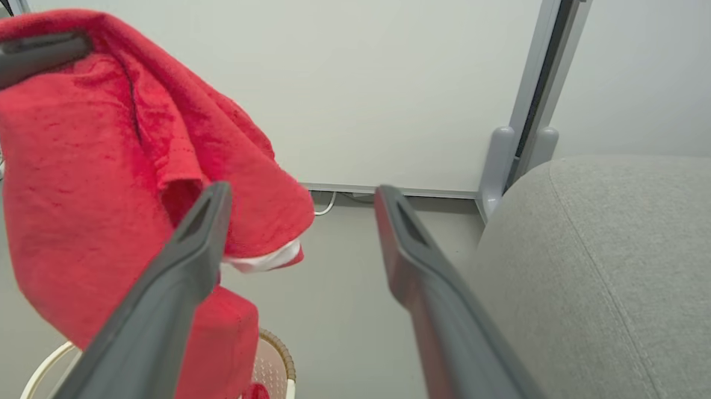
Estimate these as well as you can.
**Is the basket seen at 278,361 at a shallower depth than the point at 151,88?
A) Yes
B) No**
B) No

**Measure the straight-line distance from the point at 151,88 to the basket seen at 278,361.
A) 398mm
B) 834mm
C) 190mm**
A) 398mm

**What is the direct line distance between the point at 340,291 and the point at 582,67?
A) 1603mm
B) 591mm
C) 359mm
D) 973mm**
B) 591mm

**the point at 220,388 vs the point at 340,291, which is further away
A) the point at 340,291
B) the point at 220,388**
A) the point at 340,291

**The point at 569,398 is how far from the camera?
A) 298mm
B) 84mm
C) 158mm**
A) 298mm

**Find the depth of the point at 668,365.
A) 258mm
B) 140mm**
A) 258mm

